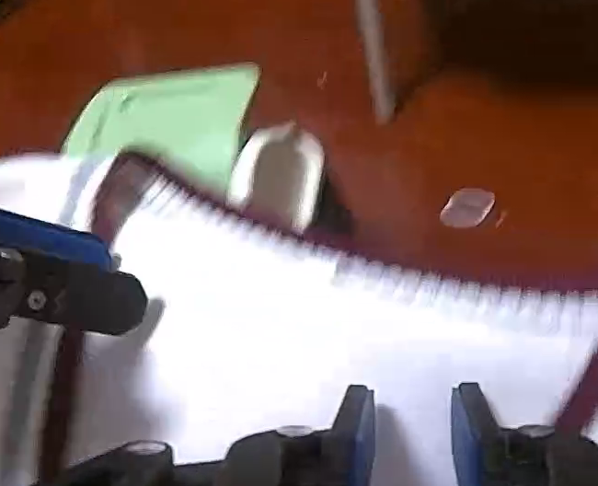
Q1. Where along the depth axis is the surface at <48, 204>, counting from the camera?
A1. Roughly 247 mm.

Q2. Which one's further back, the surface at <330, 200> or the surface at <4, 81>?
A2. The surface at <4, 81>.

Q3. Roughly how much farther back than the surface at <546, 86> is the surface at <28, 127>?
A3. Roughly 309 mm.

